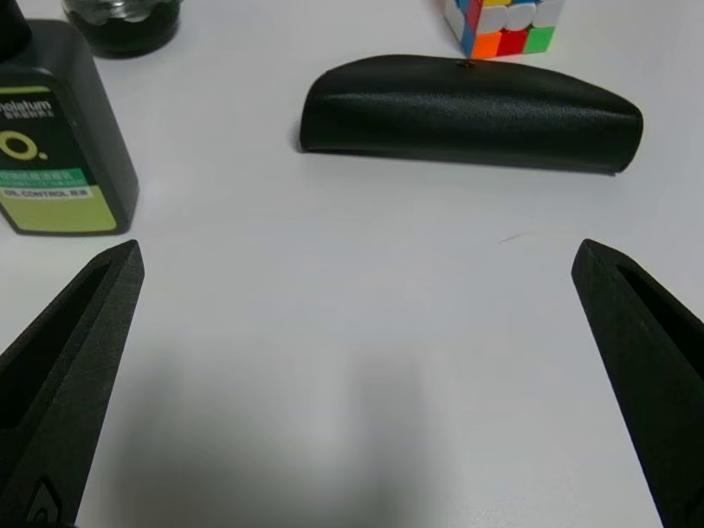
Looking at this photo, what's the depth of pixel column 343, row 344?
0.259 m, roughly.

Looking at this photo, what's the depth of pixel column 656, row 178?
0.338 m, roughly.

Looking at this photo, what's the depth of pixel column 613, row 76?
0.394 m, roughly.

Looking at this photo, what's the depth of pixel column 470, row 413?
0.242 m, roughly.

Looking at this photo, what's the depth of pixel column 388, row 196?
0.319 m, roughly.

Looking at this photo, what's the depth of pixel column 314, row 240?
0.296 m, roughly.

